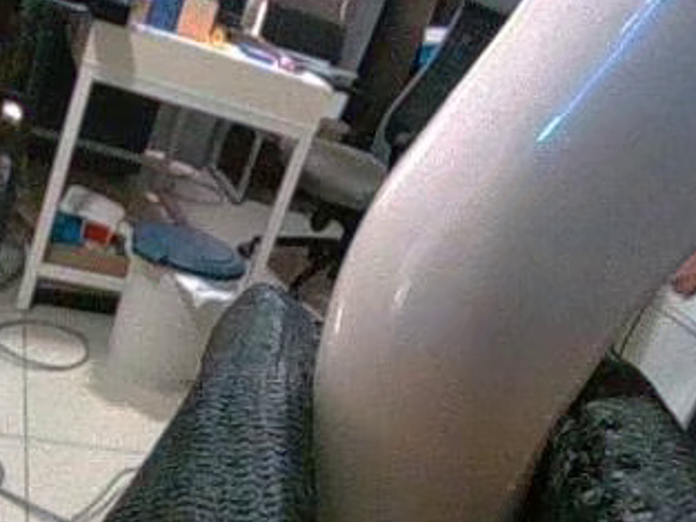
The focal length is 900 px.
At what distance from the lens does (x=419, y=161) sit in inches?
3.01

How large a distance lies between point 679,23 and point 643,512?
1.38 inches

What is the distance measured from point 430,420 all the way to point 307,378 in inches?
0.60

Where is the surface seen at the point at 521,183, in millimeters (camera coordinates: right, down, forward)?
(13, -6, 68)

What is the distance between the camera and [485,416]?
69 millimetres

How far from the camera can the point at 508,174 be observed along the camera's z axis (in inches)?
2.69

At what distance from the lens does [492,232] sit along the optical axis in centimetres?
6.8

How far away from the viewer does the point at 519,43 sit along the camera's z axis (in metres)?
0.07

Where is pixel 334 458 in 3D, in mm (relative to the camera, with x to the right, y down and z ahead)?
(-1, 16, 74)

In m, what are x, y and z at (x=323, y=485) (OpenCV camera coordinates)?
(-0.002, 0.019, 0.075)

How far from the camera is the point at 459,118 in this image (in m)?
0.07

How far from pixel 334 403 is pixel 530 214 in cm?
2.2

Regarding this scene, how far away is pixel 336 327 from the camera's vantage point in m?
0.07

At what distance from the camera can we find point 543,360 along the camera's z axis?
6.8cm

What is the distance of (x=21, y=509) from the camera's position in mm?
1308
